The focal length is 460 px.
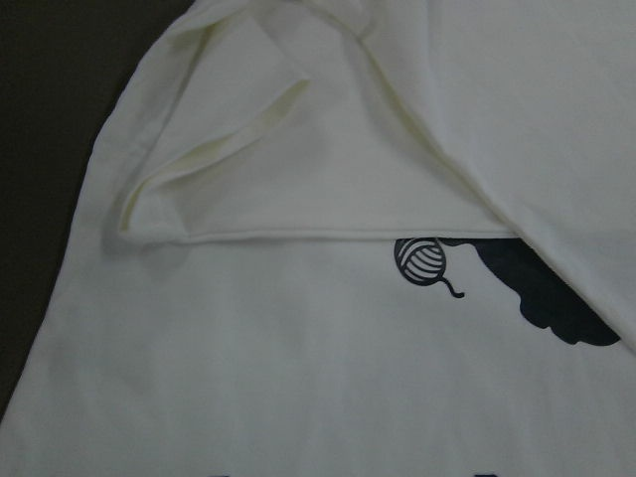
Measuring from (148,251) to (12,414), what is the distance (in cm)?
7.8

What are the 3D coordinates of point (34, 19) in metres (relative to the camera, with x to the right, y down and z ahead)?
(-0.117, -0.091, 0.189)

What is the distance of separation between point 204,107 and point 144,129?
0.092ft

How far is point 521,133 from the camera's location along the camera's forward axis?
10.70 inches

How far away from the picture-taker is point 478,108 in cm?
26.3

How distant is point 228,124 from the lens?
211 mm

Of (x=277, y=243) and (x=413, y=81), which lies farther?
(x=413, y=81)

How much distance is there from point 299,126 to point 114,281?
4.30 inches

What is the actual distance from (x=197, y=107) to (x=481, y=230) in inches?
6.37

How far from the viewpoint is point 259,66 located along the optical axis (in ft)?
0.72

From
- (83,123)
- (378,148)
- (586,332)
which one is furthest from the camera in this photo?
(586,332)

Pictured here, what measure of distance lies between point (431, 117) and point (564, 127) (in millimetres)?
96

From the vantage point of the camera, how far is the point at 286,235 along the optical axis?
0.710 ft

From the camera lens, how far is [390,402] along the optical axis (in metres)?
0.23

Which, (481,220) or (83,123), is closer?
(83,123)

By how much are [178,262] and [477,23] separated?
0.22 m

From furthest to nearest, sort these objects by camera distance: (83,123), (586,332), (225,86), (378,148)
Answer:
(586,332) → (378,148) → (225,86) → (83,123)

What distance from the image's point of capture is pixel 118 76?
0.648 feet

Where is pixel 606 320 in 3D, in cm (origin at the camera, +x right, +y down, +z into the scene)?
(17.6, 4.9, 28.2)

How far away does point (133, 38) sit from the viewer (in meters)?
0.20

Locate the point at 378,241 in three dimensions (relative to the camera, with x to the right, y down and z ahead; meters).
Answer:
(0.030, 0.000, 0.233)

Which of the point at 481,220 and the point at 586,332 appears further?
the point at 586,332

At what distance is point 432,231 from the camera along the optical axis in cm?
24.5
